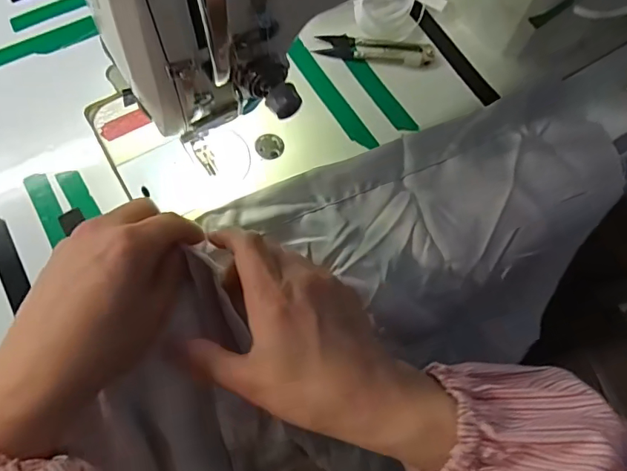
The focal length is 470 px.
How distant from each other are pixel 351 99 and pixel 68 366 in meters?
0.296

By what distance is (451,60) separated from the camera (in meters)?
0.425

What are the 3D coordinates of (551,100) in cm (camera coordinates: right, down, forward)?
(20.1, -11.4, 40.5)

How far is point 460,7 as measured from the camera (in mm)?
423

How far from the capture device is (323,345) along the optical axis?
0.808ft

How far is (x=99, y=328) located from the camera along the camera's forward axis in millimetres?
219

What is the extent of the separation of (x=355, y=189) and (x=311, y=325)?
14.3 cm

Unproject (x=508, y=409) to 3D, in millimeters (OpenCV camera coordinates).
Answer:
(103, 92, 253)

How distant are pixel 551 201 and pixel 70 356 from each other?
353mm

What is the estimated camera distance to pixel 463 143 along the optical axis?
0.382 metres

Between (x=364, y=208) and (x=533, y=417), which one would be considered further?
(x=364, y=208)

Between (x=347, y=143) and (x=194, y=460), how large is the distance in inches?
10.06

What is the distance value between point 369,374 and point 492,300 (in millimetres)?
308

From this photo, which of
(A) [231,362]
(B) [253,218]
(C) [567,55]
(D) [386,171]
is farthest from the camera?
(C) [567,55]

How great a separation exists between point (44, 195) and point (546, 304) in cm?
48.9

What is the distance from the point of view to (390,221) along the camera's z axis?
1.164 ft

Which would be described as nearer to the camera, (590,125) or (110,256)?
(110,256)

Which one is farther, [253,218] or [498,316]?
[498,316]

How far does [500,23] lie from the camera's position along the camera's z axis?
392 millimetres

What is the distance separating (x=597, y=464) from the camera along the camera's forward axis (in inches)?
8.70

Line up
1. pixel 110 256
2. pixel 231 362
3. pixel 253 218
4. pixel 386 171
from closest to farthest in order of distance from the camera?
pixel 110 256 < pixel 231 362 < pixel 253 218 < pixel 386 171

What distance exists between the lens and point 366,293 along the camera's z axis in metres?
0.334

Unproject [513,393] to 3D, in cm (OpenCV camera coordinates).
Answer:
(10.9, 8.6, 26.0)
